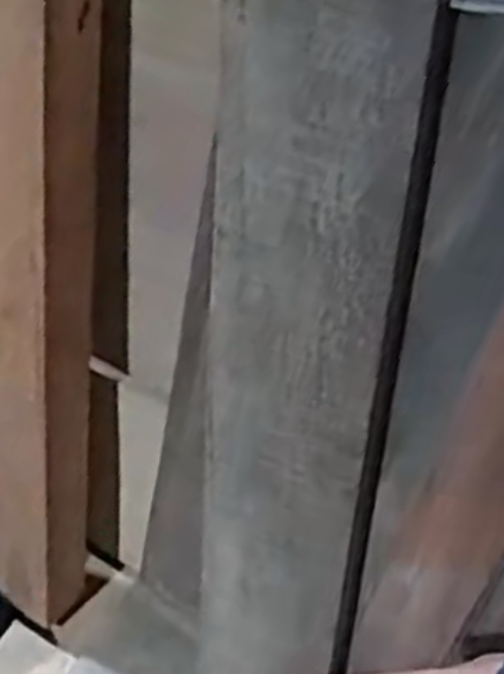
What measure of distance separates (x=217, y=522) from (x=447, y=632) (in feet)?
0.514

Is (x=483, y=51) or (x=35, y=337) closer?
(x=483, y=51)

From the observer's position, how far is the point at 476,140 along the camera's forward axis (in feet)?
1.365

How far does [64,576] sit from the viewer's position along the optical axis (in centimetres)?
75.9

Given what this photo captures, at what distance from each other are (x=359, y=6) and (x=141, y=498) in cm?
45.9

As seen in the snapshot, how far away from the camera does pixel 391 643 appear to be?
24.31 inches

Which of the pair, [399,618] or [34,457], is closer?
[399,618]

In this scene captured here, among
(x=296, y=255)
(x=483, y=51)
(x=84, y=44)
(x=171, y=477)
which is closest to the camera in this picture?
(x=483, y=51)

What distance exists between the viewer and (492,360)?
480 mm

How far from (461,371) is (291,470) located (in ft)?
0.419

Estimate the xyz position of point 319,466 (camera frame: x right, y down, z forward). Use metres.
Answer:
(0.038, 0.074, 0.551)

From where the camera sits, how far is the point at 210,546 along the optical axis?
0.640 meters

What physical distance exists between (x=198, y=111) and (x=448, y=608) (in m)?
0.333

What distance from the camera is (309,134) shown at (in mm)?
442

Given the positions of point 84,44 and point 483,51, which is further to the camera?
point 84,44

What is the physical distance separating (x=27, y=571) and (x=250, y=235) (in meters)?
0.397

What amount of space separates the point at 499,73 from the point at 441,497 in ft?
0.813

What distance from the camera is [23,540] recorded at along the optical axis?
737 millimetres

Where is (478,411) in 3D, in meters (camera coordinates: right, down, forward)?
(0.117, 0.038, 0.500)

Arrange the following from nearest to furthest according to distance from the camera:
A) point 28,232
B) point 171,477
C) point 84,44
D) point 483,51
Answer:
point 483,51 < point 84,44 < point 28,232 < point 171,477

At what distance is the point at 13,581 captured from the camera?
2.533 ft

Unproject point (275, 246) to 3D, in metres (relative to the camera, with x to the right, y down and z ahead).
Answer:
(0.012, -0.046, 0.483)

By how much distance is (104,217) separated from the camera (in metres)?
0.619
